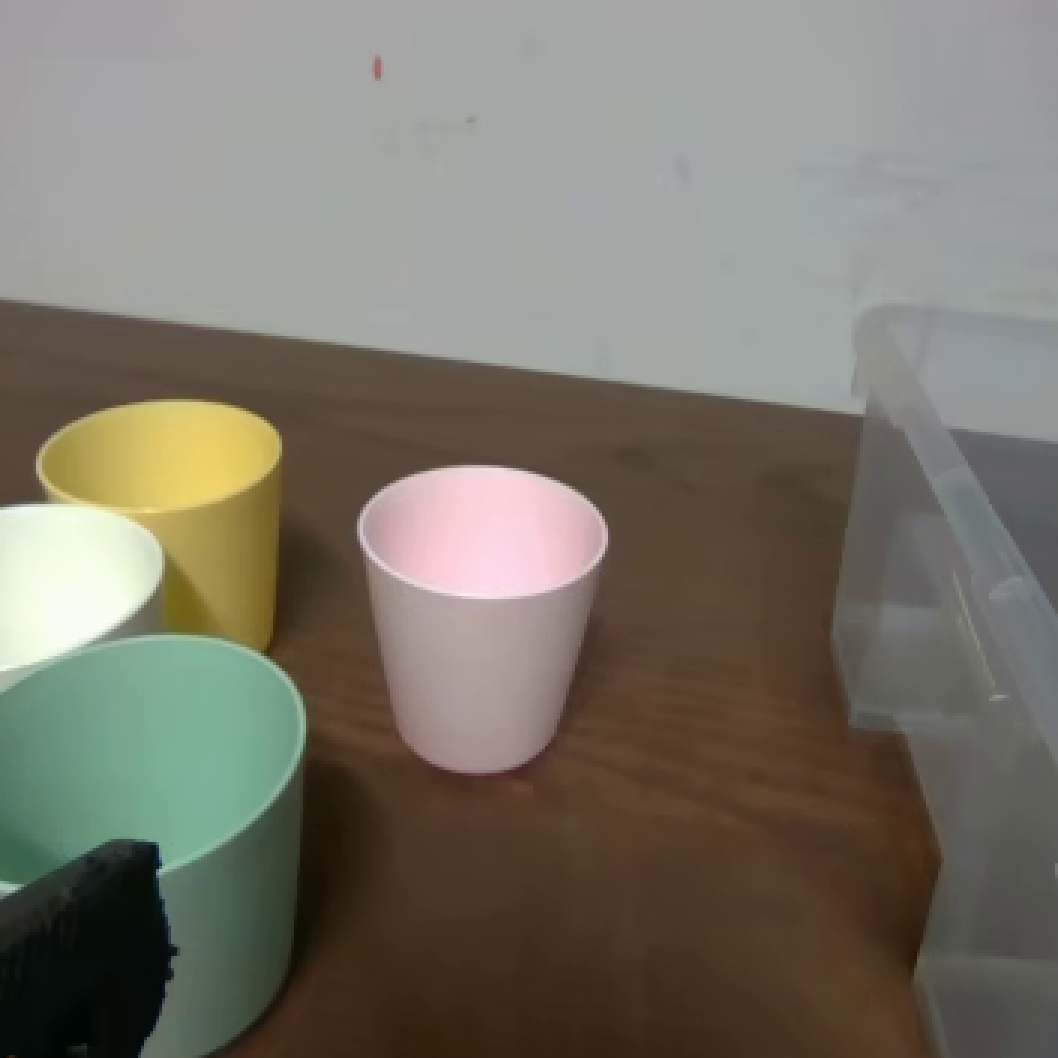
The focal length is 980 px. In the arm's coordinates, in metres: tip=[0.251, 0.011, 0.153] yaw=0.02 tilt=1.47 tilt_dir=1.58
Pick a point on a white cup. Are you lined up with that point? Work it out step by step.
White cup: at (22, 582)
Spot straight below the gripper: below the picture
Error right in the picture ~ -0.165 m
Error up in the picture ~ 0.177 m
Picture right, in the arm's axes = (cos(yaw), sin(yaw)) = (cos(0.02), sin(0.02)) = (1.000, 0.020)
Picture up, in the arm's axes = (-sin(yaw), cos(yaw)) = (-0.020, 1.000)
Move = error right * picture right + error up * picture up = -0.165 * (1.000, 0.020) + 0.177 * (-0.020, 1.000) = (-0.169, 0.174) m
New position = tip + move = (0.251, 0.011) + (-0.169, 0.174) = (0.082, 0.185) m
Length of the move = sqrt((-0.169)**2 + 0.174**2) = 0.243 m
Lined up (within 0.02 m)? 0.243 >= 0.02, so no
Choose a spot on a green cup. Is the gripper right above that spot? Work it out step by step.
Green cup: at (136, 744)
Spot straight below the gripper: below the picture
Error right in the picture ~ -0.111 m
Error up in the picture ~ 0.124 m
Picture right, in the arm's axes = (cos(yaw), sin(yaw)) = (cos(0.02), sin(0.02)) = (1.000, 0.020)
Picture up, in the arm's axes = (-sin(yaw), cos(yaw)) = (-0.020, 1.000)
Move = error right * picture right + error up * picture up = -0.111 * (1.000, 0.020) + 0.124 * (-0.020, 1.000) = (-0.113, 0.122) m
New position = tip + move = (0.251, 0.011) + (-0.113, 0.122) = (0.138, 0.133) m
Length of the move = sqrt((-0.113)**2 + 0.122**2) = 0.166 m
Lined up (within 0.02 m)? 0.166 >= 0.02, so no
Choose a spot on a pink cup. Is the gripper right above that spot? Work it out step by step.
Pink cup: at (481, 537)
Spot straight below the gripper: below the picture
Error right in the picture ~ -0.032 m
Error up in the picture ~ 0.228 m
Picture right, in the arm's axes = (cos(yaw), sin(yaw)) = (cos(0.02), sin(0.02)) = (1.000, 0.020)
Picture up, in the arm's axes = (-sin(yaw), cos(yaw)) = (-0.020, 1.000)
Move = error right * picture right + error up * picture up = -0.032 * (1.000, 0.020) + 0.228 * (-0.020, 1.000) = (-0.037, 0.227) m
New position = tip + move = (0.251, 0.011) + (-0.037, 0.227) = (0.214, 0.238) m
Length of the move = sqrt((-0.037)**2 + 0.227**2) = 0.230 m
Lined up (within 0.02 m)? 0.230 >= 0.02, so no
